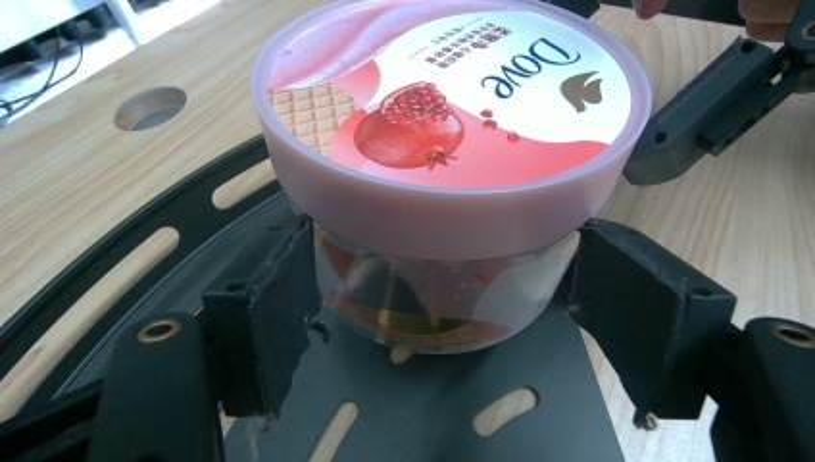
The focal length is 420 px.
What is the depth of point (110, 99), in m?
0.300
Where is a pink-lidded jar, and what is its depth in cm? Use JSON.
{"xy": [454, 110], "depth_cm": 8.1}
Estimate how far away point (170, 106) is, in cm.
29.3
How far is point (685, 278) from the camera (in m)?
0.068
